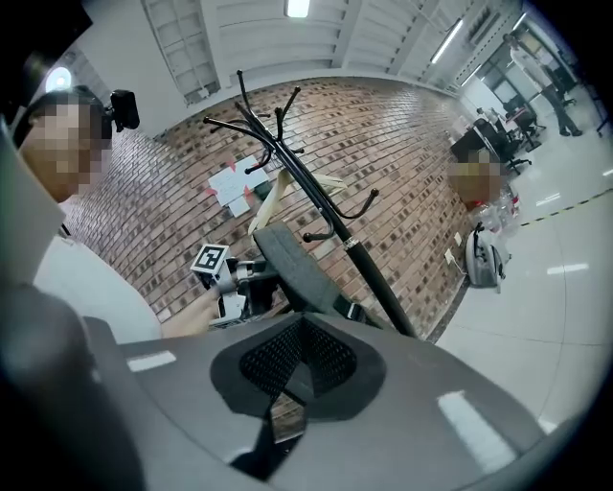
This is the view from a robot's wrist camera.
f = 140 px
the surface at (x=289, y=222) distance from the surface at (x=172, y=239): 65 cm
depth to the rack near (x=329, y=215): 37 cm
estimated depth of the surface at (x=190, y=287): 59 cm
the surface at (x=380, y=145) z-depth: 89 cm
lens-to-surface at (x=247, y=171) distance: 44 cm
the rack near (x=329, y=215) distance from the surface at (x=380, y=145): 97 cm
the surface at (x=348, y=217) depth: 38 cm
